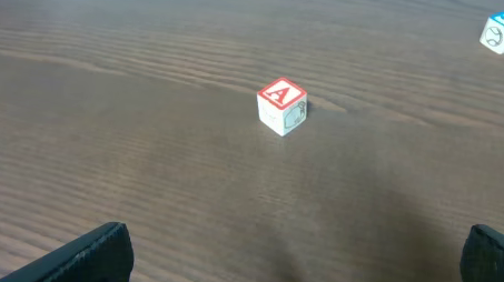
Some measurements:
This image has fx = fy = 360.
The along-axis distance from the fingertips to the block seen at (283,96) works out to 19.5 centimetres.
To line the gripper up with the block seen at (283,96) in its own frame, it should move 0.9 centimetres to the left and 4.1 centimetres down.
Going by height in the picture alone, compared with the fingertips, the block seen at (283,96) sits higher.
